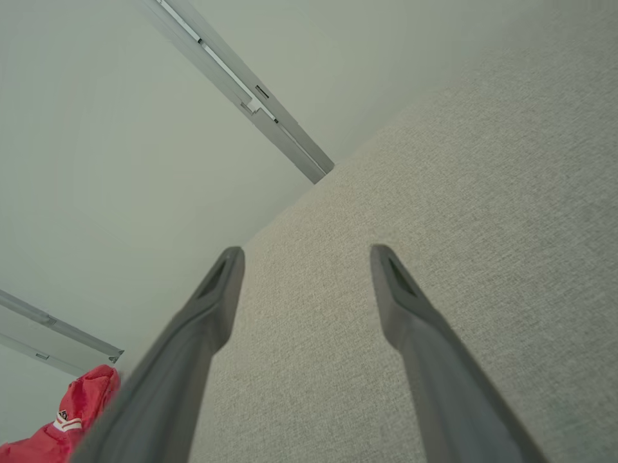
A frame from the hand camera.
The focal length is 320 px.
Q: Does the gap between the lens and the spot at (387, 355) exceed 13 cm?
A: Yes.
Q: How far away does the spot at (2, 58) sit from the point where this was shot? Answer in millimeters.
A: About 529 mm.
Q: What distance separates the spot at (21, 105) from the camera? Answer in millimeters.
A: About 577 mm.
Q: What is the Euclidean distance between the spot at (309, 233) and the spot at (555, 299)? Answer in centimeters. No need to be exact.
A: About 25 cm.
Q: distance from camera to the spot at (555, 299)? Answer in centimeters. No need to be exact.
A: About 17 cm.
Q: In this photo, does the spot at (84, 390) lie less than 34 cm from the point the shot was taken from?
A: No.
